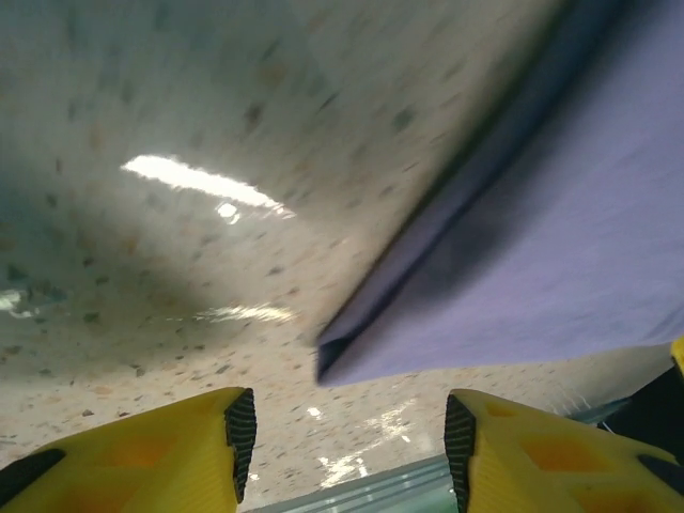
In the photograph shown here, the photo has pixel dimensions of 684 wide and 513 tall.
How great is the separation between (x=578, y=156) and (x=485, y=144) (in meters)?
0.02

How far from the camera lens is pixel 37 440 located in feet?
0.31

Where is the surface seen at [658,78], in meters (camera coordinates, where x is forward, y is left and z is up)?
(0.080, -0.061, 0.034)

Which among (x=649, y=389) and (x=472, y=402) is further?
(x=649, y=389)

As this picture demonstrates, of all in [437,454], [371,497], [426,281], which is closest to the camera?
[426,281]

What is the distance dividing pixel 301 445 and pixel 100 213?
13.6cm

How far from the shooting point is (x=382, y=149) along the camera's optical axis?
77 millimetres

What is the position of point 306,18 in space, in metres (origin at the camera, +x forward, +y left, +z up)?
(0.056, 0.005, 0.032)

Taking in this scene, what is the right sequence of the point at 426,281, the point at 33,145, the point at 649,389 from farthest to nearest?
the point at 649,389
the point at 426,281
the point at 33,145

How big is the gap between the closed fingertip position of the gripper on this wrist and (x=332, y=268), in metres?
0.03

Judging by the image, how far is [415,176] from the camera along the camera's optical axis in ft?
0.28

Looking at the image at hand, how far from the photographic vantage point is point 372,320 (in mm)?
109

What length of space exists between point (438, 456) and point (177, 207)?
29.5 centimetres

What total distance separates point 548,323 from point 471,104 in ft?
0.38

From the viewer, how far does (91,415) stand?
96mm

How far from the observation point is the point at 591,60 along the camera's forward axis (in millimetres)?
75

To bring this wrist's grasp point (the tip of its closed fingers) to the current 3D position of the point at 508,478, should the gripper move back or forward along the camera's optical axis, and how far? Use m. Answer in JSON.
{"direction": "back", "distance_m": 0.034}

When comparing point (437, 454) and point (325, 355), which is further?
point (437, 454)

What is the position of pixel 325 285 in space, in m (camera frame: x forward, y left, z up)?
(0.100, 0.004, -0.007)

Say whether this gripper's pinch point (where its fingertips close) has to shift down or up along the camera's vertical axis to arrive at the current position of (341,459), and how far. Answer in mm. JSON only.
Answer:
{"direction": "down", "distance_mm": 66}

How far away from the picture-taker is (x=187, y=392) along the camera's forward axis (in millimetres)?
106

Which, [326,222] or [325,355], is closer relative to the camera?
[326,222]

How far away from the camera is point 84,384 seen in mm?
88

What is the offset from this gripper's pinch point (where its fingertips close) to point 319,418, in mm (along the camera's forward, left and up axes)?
(63, 10, -27)

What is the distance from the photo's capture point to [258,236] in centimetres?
8.0

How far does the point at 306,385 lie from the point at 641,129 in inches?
4.38
